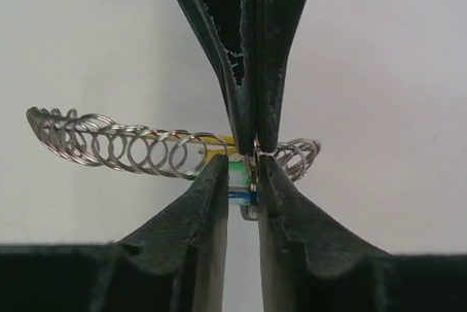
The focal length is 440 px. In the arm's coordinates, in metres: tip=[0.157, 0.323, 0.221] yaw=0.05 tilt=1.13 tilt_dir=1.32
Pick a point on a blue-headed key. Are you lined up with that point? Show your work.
Blue-headed key: pixel (241, 180)
Going straight down, the gripper lands at: (239, 164)
Gap right in the image: about 0.002 m
Gap up in the image: about -0.006 m
Image right, in the arm's axes = (cos(yaw), sin(yaw)) = (cos(0.05), sin(0.05)) = (0.999, 0.050)
Image up, in the arm's axes = (-sin(yaw), cos(yaw)) = (-0.050, 0.999)
Move = gap right * image right + gap up * image up = 0.002 * (0.999, 0.050) + (-0.006) * (-0.050, 0.999) = (0.002, -0.006) m
Target = tip + move = (0.157, 0.323) + (0.002, -0.006) = (0.159, 0.317) m
Length of the move = sqrt(0.002^2 + (-0.006)^2) = 0.006 m
Lined up (within 0.02 m)? 0.006 < 0.02, so yes
